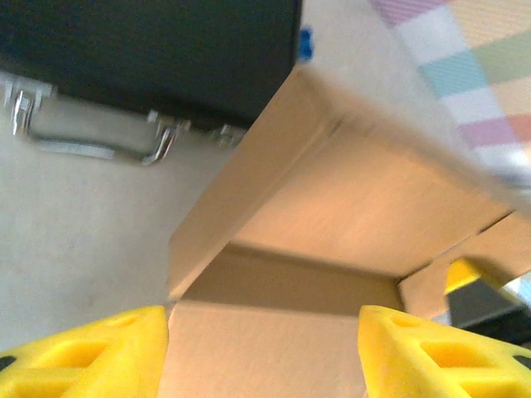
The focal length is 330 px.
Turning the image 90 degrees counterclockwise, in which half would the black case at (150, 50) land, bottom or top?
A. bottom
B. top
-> A
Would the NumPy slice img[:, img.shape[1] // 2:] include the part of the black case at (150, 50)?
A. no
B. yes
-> A
